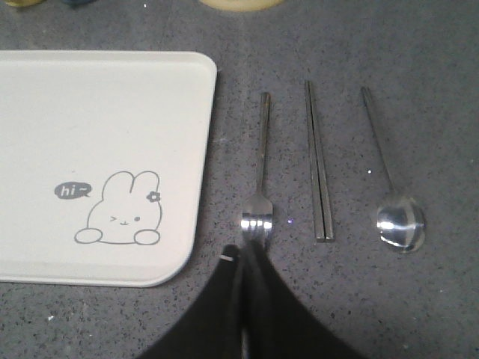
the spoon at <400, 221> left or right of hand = right
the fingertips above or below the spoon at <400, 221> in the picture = below
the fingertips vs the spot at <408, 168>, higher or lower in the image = lower
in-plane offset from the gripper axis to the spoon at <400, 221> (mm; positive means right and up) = [123, -68]
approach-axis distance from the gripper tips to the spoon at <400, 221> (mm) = 161
